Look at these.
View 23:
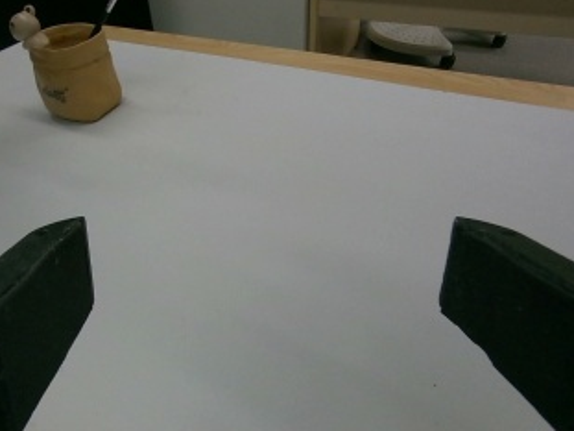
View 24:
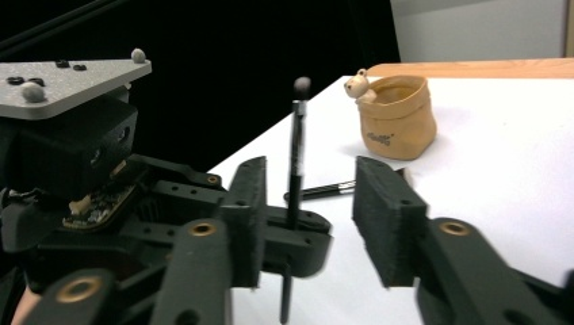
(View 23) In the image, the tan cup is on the left.
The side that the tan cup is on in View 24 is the right.
